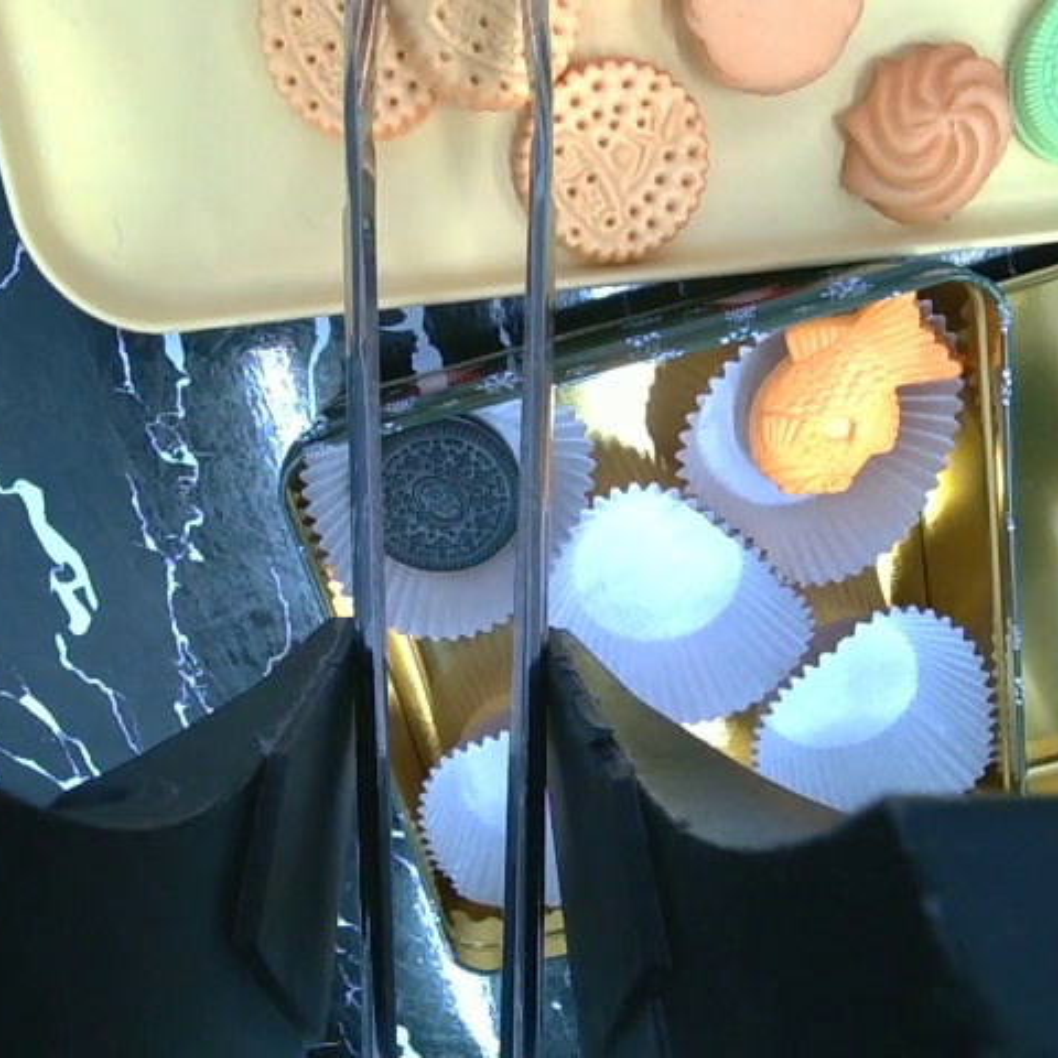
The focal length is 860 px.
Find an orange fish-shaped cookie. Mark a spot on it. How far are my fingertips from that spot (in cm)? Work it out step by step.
Where the fingertips would meet: at (452, 648), depth ≈ 14.9 cm
Orange fish-shaped cookie: at (825, 413), depth ≈ 22.0 cm
Forward = object depth − fingertip depth = 22.0 − 14.9 = 7.1 cm
Right of the fingertips ≈ 9.5 cm
Down from the fingertips ≈ -5.1 cm
Distance = √(forward² + right² + down²) = √(7.1² + 9.5² + (-5.1)²) = 12.9 cm
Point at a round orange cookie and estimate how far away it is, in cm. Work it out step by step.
Location: (629, 131)
Edges: (554, 160), (706, 160)
Size in pixels = 706 − 554 = 152 px
True size ≈ 3.8 cm
Distance = focal length × true size / size in pixels = 860 × 3.8 / 152 = 21.5 cm
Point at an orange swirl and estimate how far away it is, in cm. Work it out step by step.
Location: (933, 122)
Edges: (869, 91), (990, 172)
Size in pixels = √((990 − 869)² + (172 − 91)²) = 146 px
True size ≈ 3.7 cm
Distance = focal length × true size / size in pixels = 860 × 3.7 / 146 = 21.8 cm
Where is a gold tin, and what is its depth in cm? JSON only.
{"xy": [660, 351], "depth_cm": 19.2}
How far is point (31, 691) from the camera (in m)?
0.28
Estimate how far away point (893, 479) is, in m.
0.23
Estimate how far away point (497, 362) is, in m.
0.22
